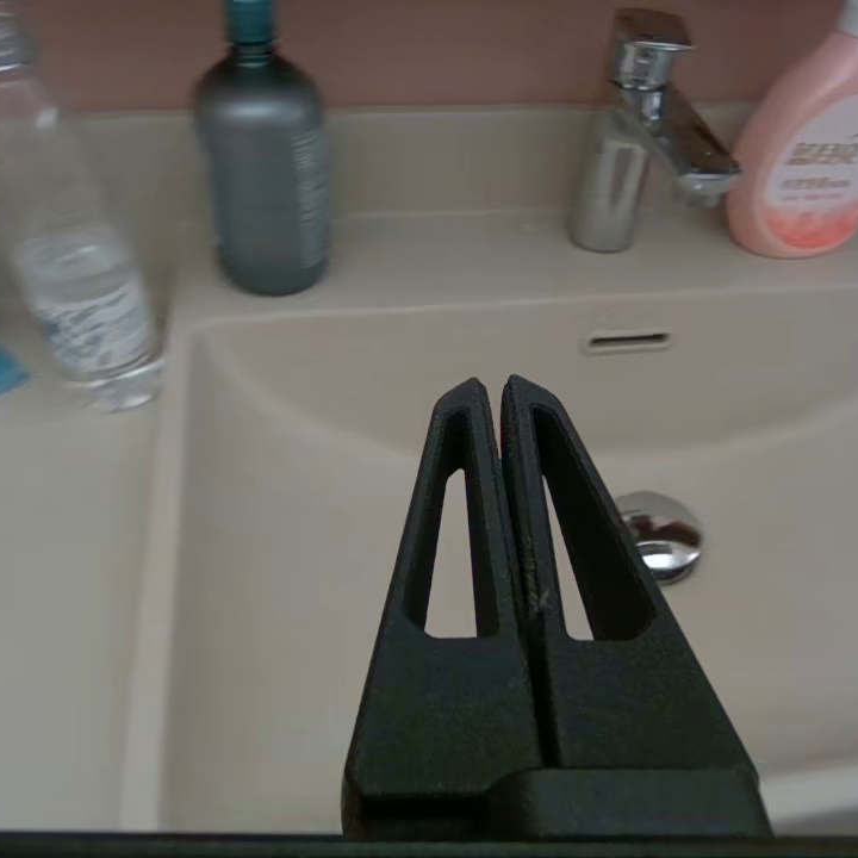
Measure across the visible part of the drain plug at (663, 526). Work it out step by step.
Actual size ≈ 6.3 cm
Edges: (645, 491), (688, 575)
Apparent size = sqrt((688 - 645)^2 + (575 - 491)^2) = 94 px
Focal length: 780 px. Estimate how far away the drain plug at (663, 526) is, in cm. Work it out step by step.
Distance = focal length * actual size / apparent size = 780 * 6.3 / 94 = 52.3 cm
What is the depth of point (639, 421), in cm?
55.5
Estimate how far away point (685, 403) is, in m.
0.553
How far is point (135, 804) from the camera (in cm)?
26.2
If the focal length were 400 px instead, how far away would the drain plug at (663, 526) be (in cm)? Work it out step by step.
Distance = focal length * actual size / apparent size = 400 * 6.3 / 94 = 26.8 cm
